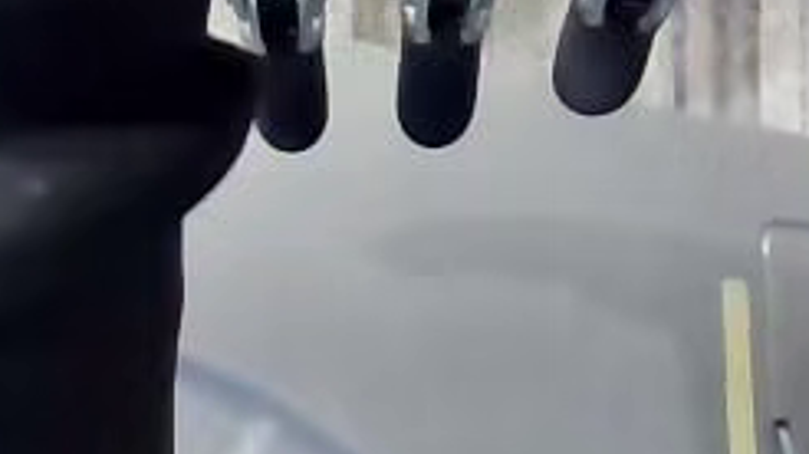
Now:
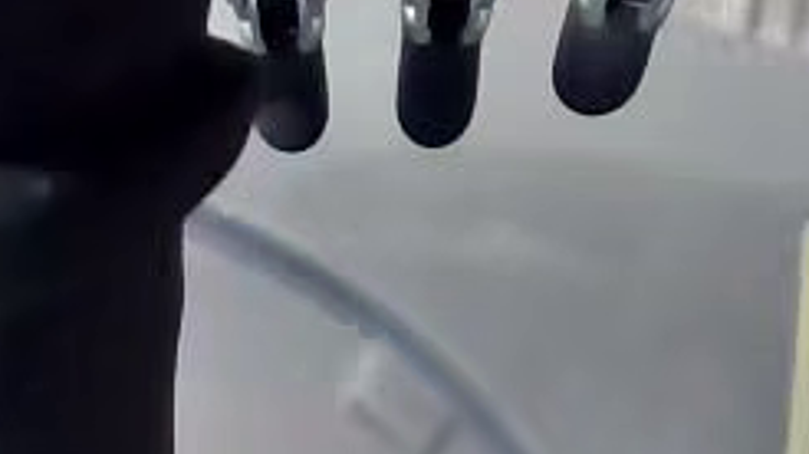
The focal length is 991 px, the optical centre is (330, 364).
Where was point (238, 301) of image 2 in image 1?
hidden
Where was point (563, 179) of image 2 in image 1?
[454, 248]
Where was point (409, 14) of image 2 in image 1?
on the gripper
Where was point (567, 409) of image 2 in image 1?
out of view
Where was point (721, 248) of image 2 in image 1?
[637, 309]
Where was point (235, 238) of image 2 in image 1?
hidden
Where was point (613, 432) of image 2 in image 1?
out of view
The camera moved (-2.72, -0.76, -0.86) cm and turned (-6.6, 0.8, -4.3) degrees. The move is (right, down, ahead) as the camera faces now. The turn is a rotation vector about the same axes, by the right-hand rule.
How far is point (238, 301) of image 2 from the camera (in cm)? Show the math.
Match in image 1: hidden, so can't triangulate
Estimated depth ≈ 19.0 cm
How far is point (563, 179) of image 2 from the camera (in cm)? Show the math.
Match in image 1: (454, 248)
Lens distortion: small
Corrected for the turn = (454, 248) rotated by (6.6, -0.8, 4.3) degrees = (455, 140)
Parallax in x = 455 − 563 = -108 px
Pixels from centre = 455 − 330 = 125 px
Depth = (focal length × move right − pixels from centre × move ahead) ÷ parallax = (991 × (-2.72) − 125 × (-0.86)) ÷ (-108) = (-2695.52 − (-107.5)) ÷ (-108) = -2588.02 ÷ (-108) = 24.0 cm
